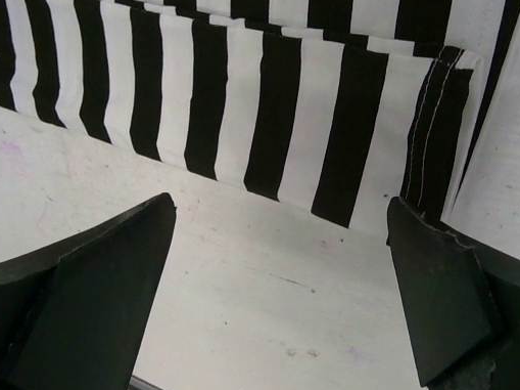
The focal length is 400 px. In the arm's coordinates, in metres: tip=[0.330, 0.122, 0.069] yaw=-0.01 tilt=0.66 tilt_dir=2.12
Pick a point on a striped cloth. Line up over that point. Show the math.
Striped cloth: pixel (258, 50)
Spot straight below the gripper: (326, 162)
Offset right in the picture: about -0.035 m
Offset up in the picture: about 0.052 m
Picture right, in the arm's axes = (cos(yaw), sin(yaw)) = (cos(-0.01), sin(-0.01)) = (1.000, -0.010)
Picture up, in the arm's axes = (-sin(yaw), cos(yaw)) = (0.010, 1.000)
Move = offset right * picture right + offset up * picture up = -0.035 * (1.000, -0.010) + 0.052 * (0.010, 1.000) = (-0.034, 0.052) m
Target = tip + move = (0.330, 0.122) + (-0.034, 0.052) = (0.296, 0.174) m
Distance to move = sqrt((-0.034)^2 + 0.052^2) = 0.062 m
Lined up to begin with (within 0.02 m)? 0.062 >= 0.02, so no
